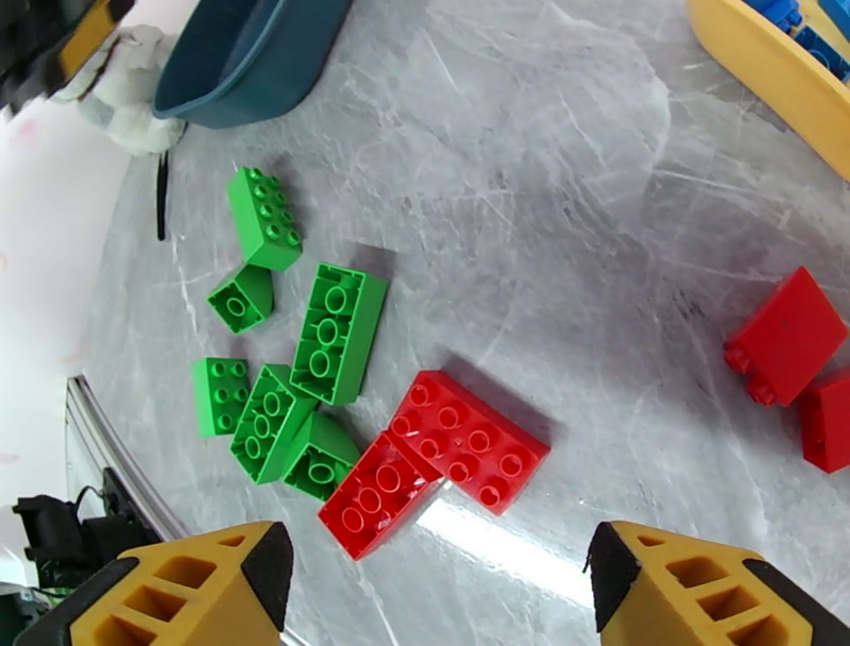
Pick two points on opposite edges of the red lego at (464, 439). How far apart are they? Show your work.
True size ≈ 6.1 cm
Endpoints: (404, 397), (525, 482)
Size in the image = √((525 - 404)² + (482 - 397)²) = 148 px
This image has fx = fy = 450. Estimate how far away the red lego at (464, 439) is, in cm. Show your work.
Depth = focal length · true size / size in the image = 450 · 6.1 / 148 = 18.5 cm
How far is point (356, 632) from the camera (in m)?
0.218
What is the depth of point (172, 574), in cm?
6.2
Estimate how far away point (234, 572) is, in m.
0.064
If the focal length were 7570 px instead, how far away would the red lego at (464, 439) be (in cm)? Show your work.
Depth = focal length · true size / size in the image = 7570 · 6.1 / 148 = 312.0 cm
